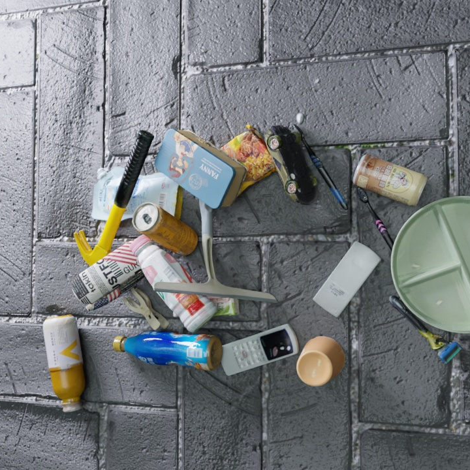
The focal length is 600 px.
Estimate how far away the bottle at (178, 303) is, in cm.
109.2
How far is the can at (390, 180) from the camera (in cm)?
104.0
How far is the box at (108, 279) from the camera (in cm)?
115.3
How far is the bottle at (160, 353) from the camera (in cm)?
114.0
